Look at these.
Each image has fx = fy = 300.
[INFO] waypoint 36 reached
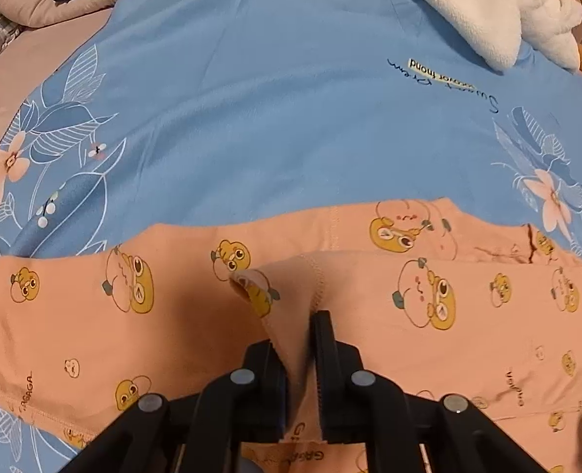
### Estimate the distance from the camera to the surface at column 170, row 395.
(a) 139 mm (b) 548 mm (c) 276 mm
(a)

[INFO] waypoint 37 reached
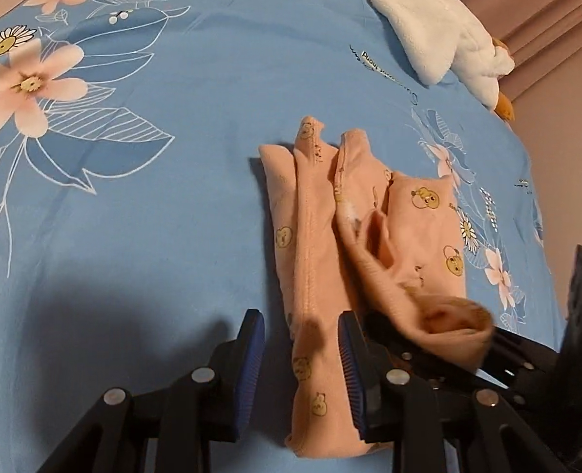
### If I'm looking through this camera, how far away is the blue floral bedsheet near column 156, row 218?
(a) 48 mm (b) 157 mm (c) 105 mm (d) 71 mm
(b)

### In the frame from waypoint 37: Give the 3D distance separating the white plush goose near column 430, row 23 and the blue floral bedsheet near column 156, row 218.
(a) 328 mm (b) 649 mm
(b)

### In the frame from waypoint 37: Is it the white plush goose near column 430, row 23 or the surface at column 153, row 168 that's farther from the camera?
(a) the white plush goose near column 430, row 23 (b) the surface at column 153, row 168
(a)

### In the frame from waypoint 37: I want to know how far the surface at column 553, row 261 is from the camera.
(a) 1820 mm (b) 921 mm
(b)

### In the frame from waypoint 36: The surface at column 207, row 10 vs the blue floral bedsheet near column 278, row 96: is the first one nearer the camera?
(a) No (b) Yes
(a)

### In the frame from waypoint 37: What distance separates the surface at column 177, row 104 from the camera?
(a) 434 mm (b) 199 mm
(b)

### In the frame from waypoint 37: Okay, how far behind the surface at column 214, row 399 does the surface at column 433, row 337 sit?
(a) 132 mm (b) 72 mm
(b)

